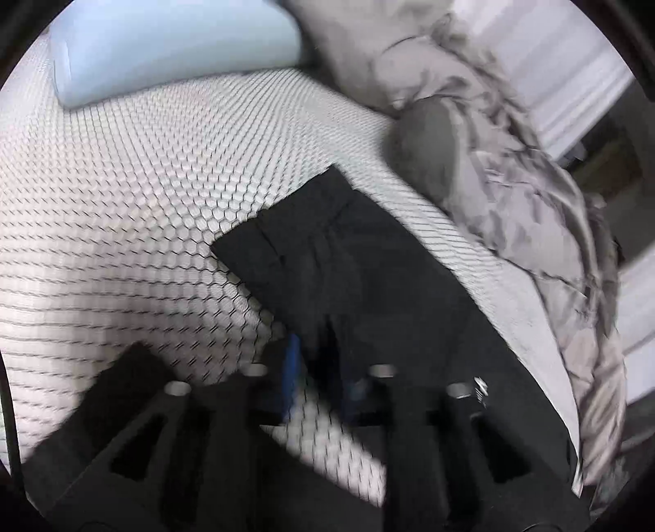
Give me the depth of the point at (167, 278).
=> From the lens, the point at (167, 278) is about 5.4 in away.
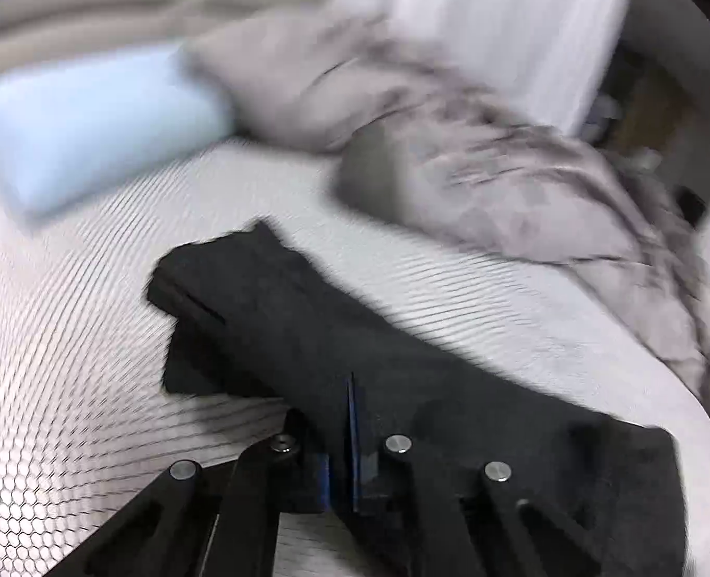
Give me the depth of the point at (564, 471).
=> From the lens, the point at (564, 471) is about 9.4 in away.
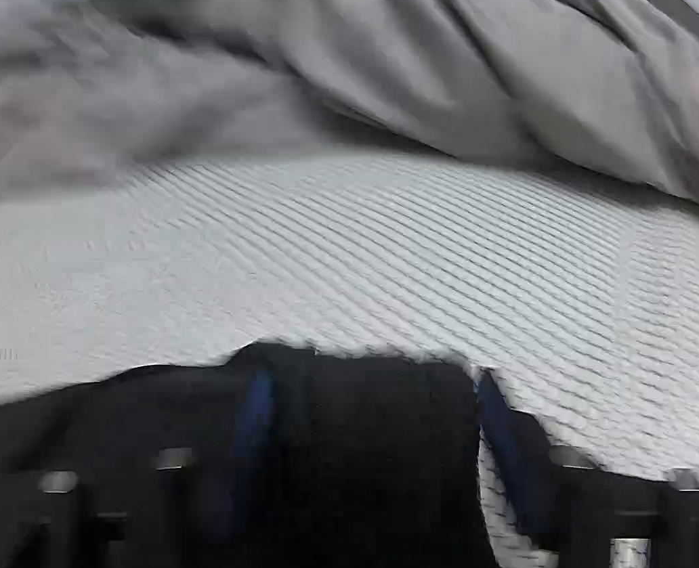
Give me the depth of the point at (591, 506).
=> From the lens, the point at (591, 506) is about 2.4 in away.
